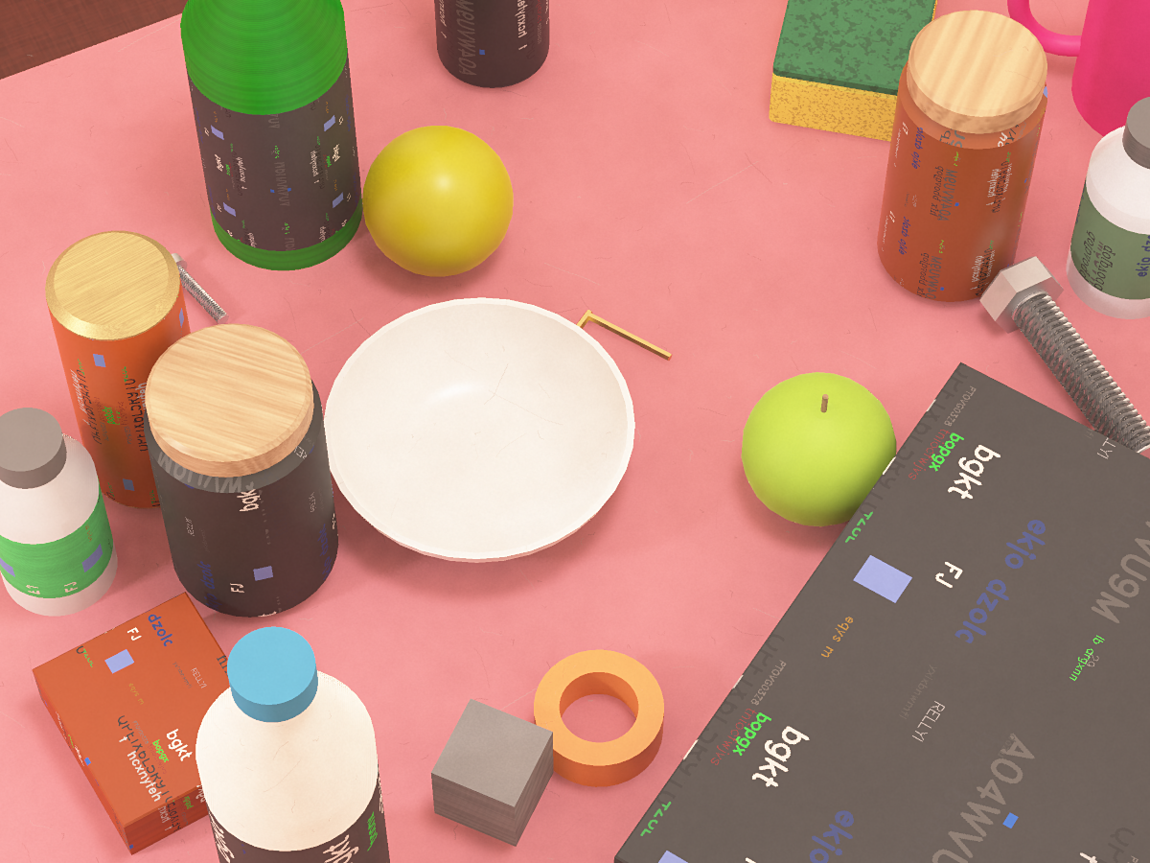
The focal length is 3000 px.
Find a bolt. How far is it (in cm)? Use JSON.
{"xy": [1064, 350], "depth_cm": 129.7}
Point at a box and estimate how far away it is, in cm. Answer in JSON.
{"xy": [140, 715], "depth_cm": 119.5}
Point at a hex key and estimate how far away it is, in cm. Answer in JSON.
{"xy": [622, 334], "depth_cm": 132.6}
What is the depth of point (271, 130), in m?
1.26
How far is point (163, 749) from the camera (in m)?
1.19
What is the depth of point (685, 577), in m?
1.26
